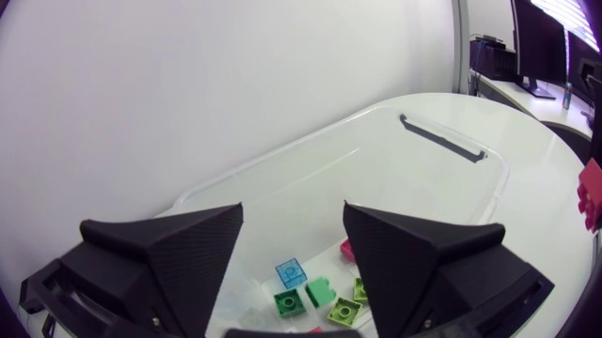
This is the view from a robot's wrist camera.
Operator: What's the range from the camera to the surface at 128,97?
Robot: 13 in.
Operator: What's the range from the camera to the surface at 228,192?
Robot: 8 in.
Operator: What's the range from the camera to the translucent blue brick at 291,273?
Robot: 10 in.
